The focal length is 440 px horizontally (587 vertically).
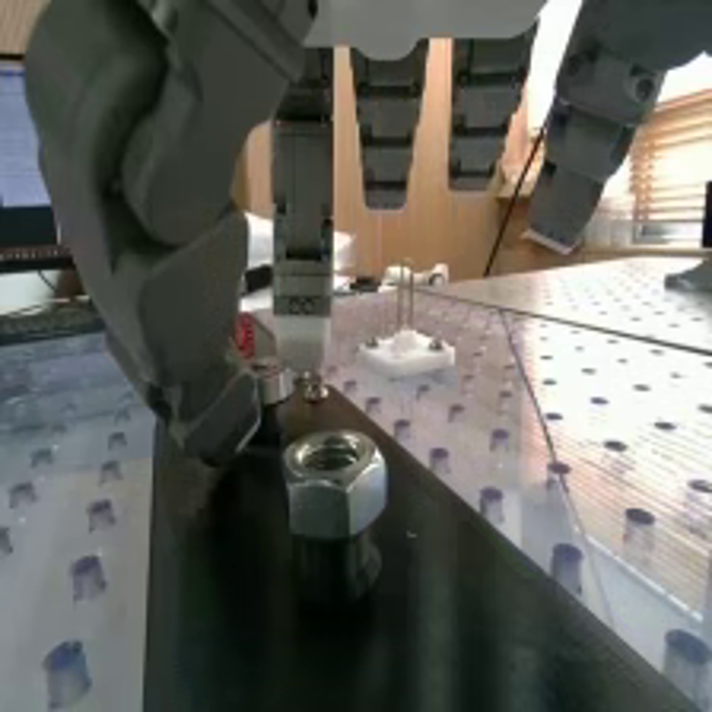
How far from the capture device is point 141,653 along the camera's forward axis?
80mm

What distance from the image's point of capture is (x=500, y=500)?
0.115 m

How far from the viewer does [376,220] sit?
2.823 m

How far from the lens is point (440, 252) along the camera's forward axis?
3.087m

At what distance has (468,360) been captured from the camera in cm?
22.8

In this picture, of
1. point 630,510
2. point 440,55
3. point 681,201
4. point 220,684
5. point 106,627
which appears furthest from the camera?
point 440,55

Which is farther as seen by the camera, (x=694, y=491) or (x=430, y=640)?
(x=694, y=491)

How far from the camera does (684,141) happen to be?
2.442 m

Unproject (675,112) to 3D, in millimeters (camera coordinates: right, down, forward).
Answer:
(1809, -1047, 2482)

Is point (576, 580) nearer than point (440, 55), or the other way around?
point (576, 580)

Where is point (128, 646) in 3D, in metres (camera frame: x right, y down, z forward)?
(-0.043, 0.041, 0.081)

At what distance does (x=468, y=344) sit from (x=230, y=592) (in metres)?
0.198

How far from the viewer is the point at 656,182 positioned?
2.579 metres

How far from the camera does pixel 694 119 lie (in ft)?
7.852

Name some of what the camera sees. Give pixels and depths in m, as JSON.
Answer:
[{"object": "big hex nut", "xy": [335, 487], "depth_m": 0.075}, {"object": "bearing", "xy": [274, 379], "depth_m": 0.136}]

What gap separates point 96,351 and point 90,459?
178 mm

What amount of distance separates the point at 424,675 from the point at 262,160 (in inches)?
101.50

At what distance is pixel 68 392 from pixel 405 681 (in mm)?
227
